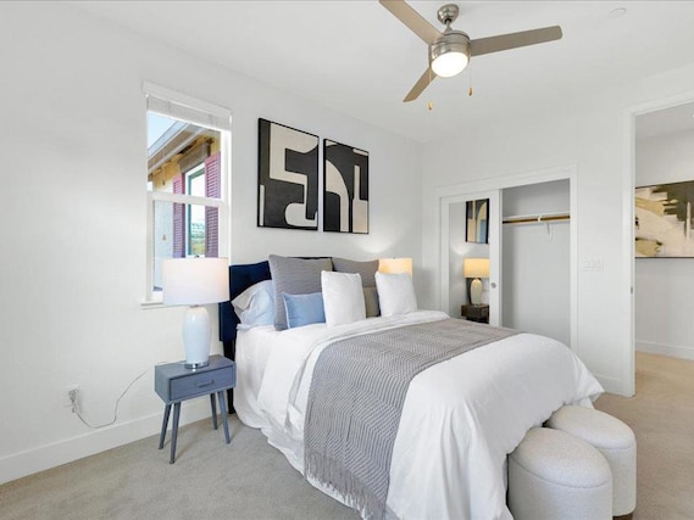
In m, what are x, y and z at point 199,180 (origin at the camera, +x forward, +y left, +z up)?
(2.93, 1.21, 0.65)

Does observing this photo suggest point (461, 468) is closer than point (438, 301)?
Yes

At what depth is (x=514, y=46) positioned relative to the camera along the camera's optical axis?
6.34 feet

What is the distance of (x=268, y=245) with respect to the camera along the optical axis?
3248 mm

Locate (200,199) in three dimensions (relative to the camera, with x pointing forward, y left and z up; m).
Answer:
(2.87, 1.17, 0.49)

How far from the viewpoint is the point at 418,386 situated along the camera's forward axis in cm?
150

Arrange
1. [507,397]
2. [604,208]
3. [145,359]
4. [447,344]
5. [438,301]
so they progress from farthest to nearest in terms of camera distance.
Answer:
1. [438,301]
2. [604,208]
3. [145,359]
4. [447,344]
5. [507,397]

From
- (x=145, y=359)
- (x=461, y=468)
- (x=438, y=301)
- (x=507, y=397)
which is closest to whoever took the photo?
(x=461, y=468)

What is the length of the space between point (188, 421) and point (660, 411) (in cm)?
370

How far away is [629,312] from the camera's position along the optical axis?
3.01m

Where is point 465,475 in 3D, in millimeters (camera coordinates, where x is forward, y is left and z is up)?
(1334, -462, -837)

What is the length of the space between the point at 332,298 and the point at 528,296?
3.09 meters

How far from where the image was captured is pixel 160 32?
2.53 meters

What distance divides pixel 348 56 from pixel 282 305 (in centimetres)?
201

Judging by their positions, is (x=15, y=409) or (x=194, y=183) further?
(x=194, y=183)

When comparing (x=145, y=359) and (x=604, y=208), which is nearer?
(x=145, y=359)

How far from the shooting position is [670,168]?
13.4 ft

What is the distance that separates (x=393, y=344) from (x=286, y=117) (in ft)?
7.99

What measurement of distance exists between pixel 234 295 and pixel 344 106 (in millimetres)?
2247

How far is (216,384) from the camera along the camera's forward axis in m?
2.31

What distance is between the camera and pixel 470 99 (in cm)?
341

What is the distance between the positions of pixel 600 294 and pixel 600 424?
1.97m

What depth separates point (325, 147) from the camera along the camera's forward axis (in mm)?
3656
